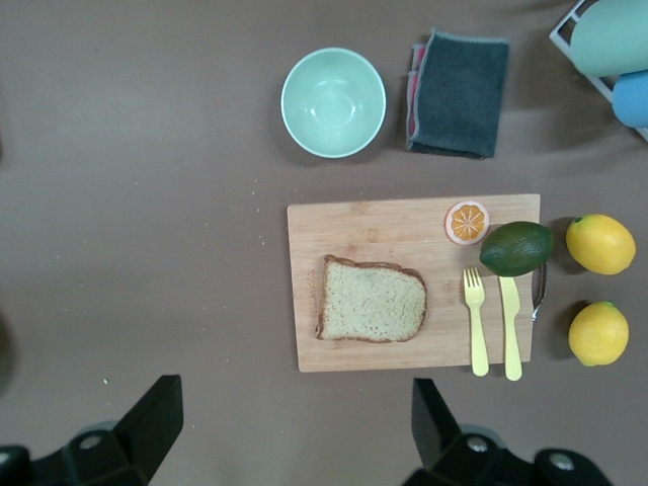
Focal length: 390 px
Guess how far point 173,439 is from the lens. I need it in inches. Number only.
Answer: 5.5
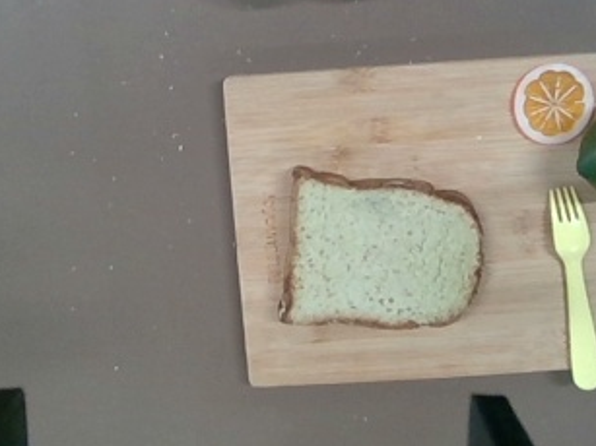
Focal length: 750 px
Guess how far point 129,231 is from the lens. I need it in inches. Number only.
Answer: 22.8
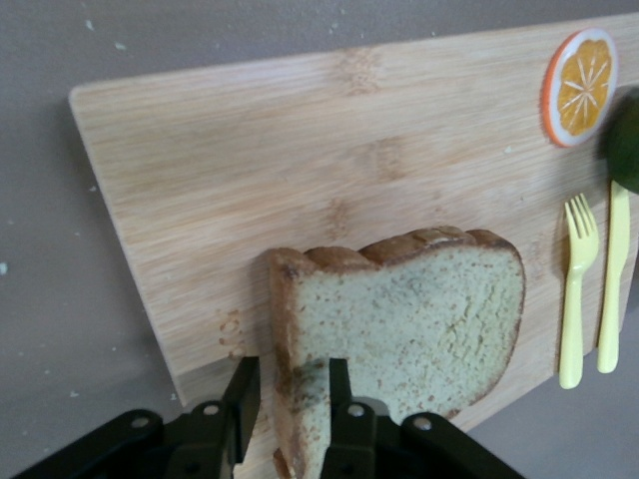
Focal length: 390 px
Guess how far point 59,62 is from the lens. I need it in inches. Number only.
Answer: 4.7
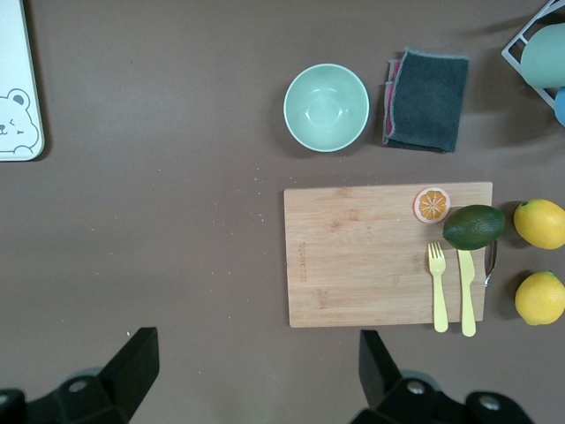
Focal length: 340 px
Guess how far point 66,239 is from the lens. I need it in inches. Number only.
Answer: 23.0
